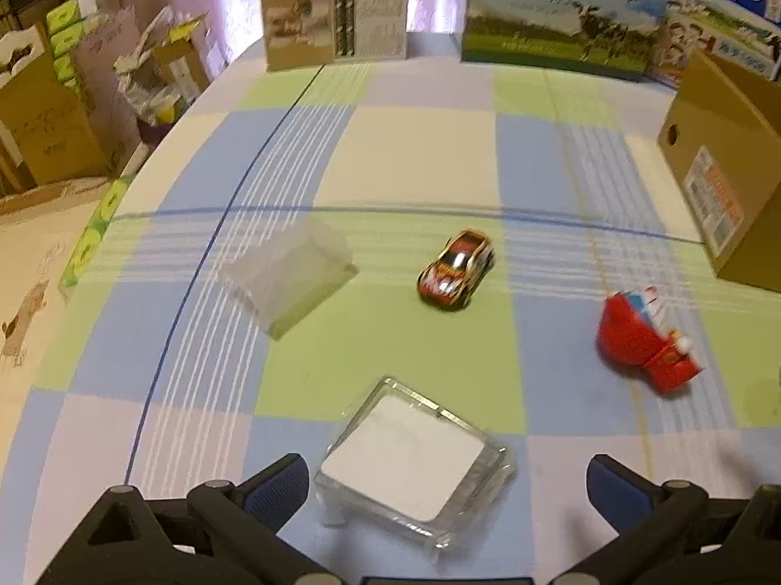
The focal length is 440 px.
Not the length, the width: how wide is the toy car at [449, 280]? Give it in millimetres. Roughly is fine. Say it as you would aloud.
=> Thirty-one millimetres
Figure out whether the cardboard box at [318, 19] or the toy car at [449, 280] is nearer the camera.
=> The toy car
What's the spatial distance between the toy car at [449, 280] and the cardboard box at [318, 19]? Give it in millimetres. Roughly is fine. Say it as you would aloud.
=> Four hundred eleven millimetres
